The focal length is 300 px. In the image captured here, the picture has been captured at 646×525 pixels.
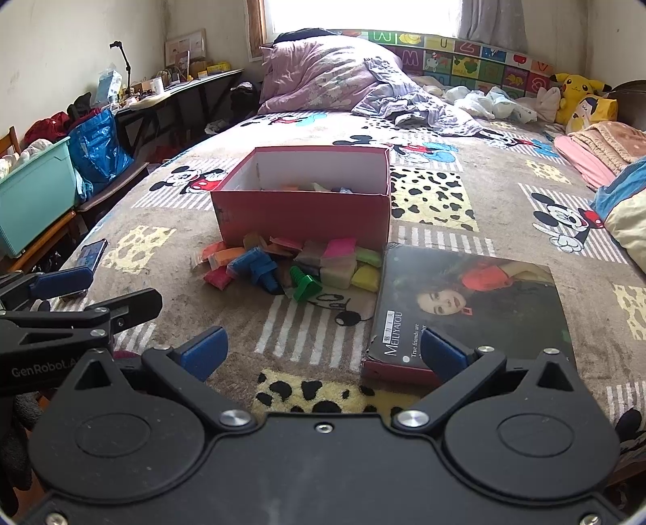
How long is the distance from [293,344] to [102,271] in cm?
42.4

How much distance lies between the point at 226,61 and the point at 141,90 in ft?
2.152

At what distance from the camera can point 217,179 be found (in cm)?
73.7

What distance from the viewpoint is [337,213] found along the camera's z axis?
1.430 feet

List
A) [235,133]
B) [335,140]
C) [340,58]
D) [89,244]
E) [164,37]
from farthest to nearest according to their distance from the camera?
[164,37] > [340,58] > [235,133] > [335,140] > [89,244]

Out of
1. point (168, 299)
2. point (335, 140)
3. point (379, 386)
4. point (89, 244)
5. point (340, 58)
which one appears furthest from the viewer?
point (340, 58)

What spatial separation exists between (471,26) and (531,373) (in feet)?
6.511

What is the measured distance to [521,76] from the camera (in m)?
1.317

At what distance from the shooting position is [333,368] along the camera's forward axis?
339 mm

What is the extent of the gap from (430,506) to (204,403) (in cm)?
5.1

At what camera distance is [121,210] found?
27.34 inches

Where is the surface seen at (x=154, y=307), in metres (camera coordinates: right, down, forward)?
(-0.103, 0.028, 0.159)

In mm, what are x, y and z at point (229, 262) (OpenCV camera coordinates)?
(-147, 2, 448)

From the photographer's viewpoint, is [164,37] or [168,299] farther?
[164,37]

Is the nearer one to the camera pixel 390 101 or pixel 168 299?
pixel 168 299

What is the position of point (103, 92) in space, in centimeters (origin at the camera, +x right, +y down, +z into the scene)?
(-128.5, -98.1, 118.3)

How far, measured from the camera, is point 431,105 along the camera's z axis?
3.583ft

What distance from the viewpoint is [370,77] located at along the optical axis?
1.229 meters

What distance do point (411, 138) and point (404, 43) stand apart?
3.397 feet

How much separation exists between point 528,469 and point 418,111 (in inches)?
50.48

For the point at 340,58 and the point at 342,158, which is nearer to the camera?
the point at 342,158

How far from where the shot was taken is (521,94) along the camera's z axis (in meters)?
1.412

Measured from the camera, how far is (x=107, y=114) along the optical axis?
3.239 feet
